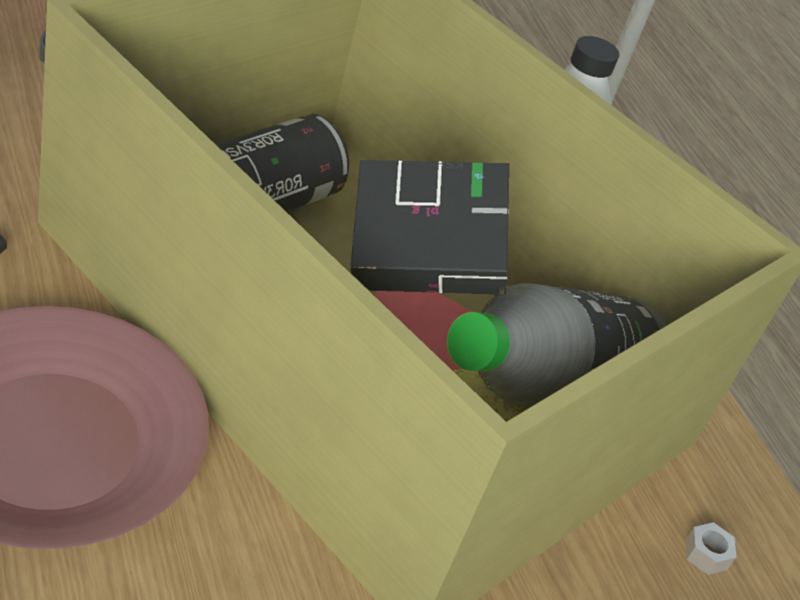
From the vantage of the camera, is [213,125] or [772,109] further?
[772,109]

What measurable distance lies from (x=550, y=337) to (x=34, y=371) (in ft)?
0.996

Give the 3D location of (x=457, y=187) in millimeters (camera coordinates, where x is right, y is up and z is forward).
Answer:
(32, 62, 672)

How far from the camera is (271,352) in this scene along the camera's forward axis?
2.151ft

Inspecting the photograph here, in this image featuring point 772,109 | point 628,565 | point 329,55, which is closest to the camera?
point 628,565

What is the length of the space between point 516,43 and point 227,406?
0.299 meters

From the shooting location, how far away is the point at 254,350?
66.8cm

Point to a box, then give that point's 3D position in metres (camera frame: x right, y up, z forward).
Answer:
(431, 227), at (0.017, 0.039, 0.660)

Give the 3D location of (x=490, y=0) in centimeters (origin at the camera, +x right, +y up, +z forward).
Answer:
(21.8, 72.1, 294.3)

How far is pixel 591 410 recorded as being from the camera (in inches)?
23.44

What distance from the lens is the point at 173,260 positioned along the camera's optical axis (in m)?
0.699

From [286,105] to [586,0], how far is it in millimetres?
2305

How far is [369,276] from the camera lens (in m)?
0.658

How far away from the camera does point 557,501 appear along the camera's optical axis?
0.663 m

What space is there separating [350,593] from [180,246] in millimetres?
214

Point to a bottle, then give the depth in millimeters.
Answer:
[546,338], 643 millimeters

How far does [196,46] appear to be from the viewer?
2.618ft

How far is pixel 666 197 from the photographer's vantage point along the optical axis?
0.745 metres

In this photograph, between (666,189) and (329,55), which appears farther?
(329,55)
